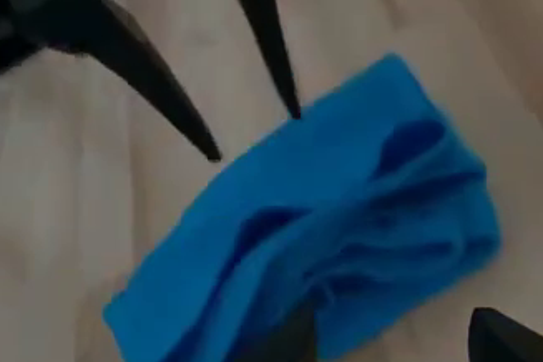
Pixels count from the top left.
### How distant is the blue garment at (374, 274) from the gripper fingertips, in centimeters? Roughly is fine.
12 cm.

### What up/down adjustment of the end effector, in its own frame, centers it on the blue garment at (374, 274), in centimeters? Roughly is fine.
Down 4 cm.

